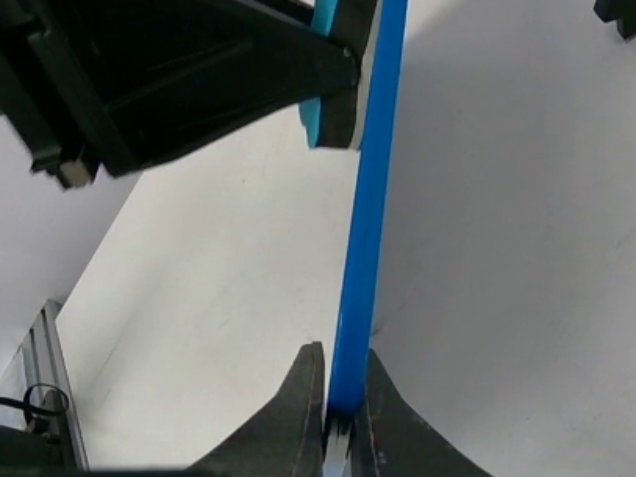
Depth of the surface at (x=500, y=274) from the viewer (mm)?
267 mm

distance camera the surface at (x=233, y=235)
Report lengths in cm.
47.9 cm

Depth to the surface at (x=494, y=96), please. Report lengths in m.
0.326 m

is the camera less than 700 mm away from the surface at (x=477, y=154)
Yes

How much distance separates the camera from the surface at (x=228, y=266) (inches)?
18.2 in

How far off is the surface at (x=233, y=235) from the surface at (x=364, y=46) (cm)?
29.0 cm

